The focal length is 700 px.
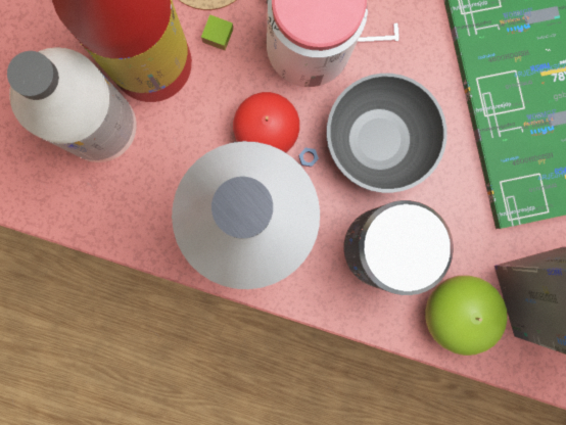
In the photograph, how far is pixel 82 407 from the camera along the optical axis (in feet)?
4.174

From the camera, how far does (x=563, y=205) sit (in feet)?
2.112

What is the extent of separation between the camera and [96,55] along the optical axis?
506 mm

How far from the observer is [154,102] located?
0.652m

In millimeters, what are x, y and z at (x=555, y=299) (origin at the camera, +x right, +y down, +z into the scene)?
(206, 66, 532)

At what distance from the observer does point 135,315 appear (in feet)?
4.211

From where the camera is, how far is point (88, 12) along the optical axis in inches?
17.32

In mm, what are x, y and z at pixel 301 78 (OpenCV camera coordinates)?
(17, -119, 621)

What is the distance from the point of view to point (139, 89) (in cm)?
59.9

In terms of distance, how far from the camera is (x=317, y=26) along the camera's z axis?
53.1cm

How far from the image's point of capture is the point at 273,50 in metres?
0.600

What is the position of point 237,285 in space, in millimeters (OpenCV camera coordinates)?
(-27, 43, 410)
